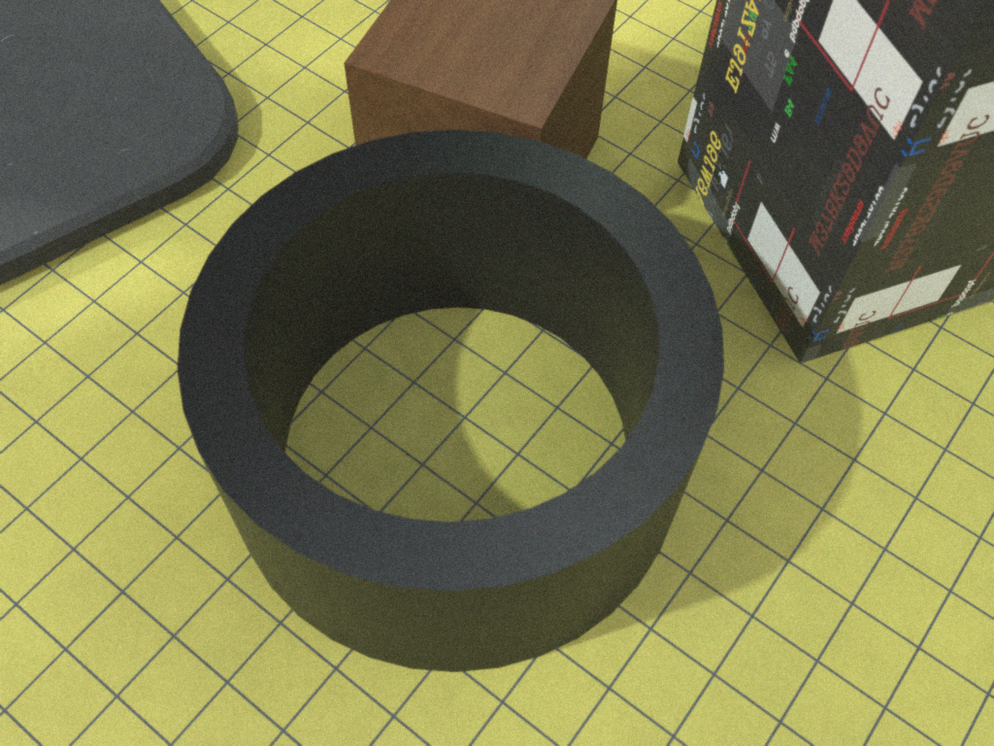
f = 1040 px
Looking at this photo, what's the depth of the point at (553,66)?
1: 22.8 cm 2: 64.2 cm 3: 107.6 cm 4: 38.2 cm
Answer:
1
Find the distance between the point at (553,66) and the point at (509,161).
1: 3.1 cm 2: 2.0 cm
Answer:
1
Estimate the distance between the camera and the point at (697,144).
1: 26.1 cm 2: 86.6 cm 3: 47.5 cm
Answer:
1
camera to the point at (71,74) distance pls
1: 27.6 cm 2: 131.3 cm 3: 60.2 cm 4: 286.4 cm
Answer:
1
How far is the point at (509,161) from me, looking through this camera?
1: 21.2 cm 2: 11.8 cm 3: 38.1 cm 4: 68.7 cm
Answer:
1
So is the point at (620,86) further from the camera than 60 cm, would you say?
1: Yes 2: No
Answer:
2
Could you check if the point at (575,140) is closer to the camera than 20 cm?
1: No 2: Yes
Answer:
1
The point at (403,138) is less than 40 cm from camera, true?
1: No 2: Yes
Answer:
2
